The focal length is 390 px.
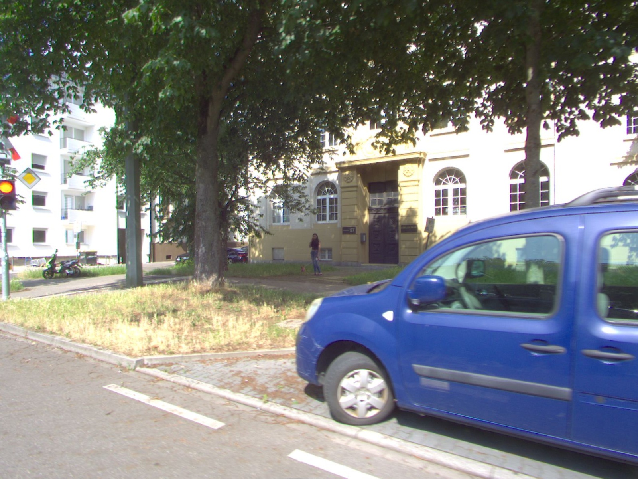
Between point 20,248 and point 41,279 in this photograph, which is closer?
point 41,279

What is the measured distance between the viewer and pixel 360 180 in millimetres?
21067

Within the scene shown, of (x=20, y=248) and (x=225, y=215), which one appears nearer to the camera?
(x=225, y=215)

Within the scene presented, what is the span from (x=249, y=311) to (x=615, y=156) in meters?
22.1

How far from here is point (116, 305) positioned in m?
8.13

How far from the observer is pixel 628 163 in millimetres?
20957

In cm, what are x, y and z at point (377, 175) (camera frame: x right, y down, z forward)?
(309, -324, 2111)

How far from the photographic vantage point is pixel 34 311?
22.9 ft

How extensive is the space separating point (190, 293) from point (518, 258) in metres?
8.04

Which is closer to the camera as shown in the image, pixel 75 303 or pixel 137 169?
pixel 75 303

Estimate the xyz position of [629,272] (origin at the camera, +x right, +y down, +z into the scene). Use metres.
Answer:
(1.76, 0.18, 2.34)

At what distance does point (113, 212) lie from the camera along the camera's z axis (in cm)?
3216

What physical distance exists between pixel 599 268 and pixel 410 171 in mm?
17486

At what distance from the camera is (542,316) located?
3832 mm

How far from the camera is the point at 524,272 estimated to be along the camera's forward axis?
8.77ft

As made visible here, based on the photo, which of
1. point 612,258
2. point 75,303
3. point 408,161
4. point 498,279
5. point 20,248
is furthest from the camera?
point 20,248

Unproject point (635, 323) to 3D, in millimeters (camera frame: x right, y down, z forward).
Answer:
(2796, 720, 3653)

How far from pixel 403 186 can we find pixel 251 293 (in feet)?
41.6

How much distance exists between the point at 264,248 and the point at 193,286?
1480 cm

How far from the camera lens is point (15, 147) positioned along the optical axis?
9801 mm

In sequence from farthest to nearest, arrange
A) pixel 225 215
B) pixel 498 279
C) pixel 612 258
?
pixel 225 215, pixel 498 279, pixel 612 258

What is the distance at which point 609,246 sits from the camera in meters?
2.53

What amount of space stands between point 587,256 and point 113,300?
27.8 ft
